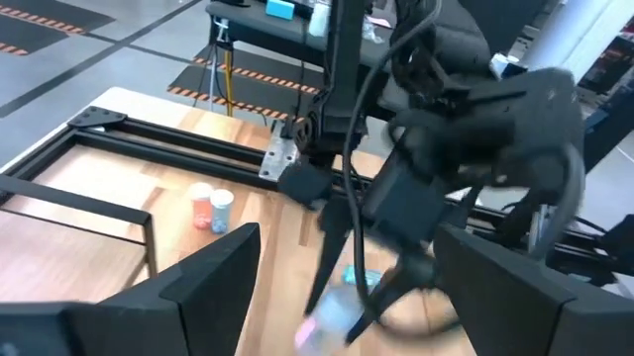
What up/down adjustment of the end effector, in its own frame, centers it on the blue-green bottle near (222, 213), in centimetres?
Move the gripper 12.1 cm down.
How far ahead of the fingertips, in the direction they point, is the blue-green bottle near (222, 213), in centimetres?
Roughly 26.9 cm.
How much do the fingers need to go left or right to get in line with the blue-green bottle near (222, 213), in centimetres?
Close to 13.4 cm left.
